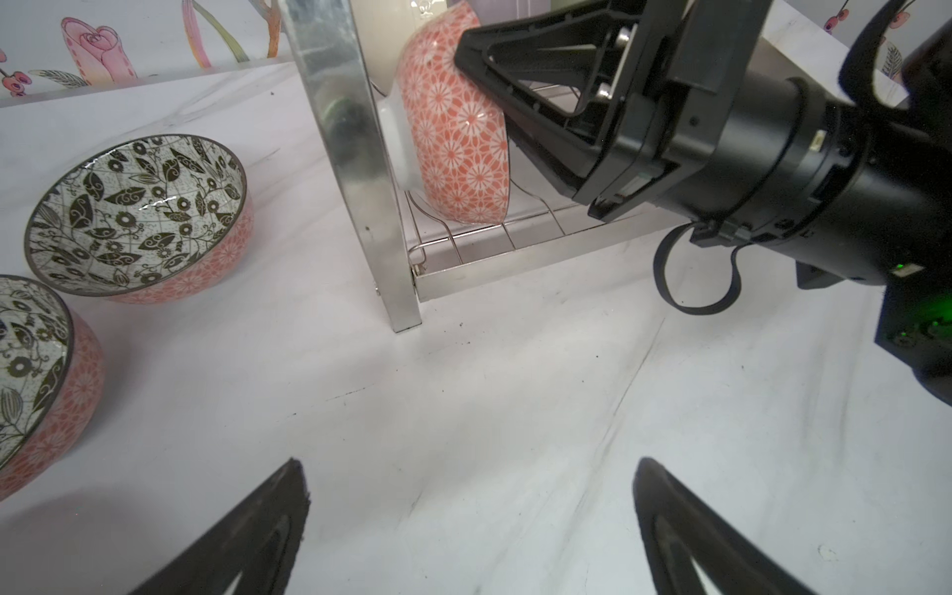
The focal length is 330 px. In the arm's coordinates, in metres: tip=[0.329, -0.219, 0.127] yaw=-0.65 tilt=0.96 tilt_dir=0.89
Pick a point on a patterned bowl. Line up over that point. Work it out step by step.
Patterned bowl: pixel (458, 129)
Going straight down, the gripper lands at: (458, 482)
Offset right in the picture ≈ -0.004 m
Offset up in the picture ≈ 0.138 m
Picture right, in the arm's axes = (cos(yaw), sin(yaw)) = (cos(-0.65), sin(-0.65)) = (0.796, -0.605)
Picture up, in the arm's axes = (-sin(yaw), cos(yaw)) = (0.605, 0.796)
Move = offset right × picture right + offset up × picture up = -0.004 × (0.796, -0.605) + 0.138 × (0.605, 0.796) = (0.080, 0.112) m
Target = tip + move = (0.329, -0.219) + (0.080, 0.112) = (0.409, -0.107) m
Distance to move = √(0.080² + 0.112²) = 0.138 m
Lined up before moving (within 0.02 m)? 0.138 ≥ 0.02, so no
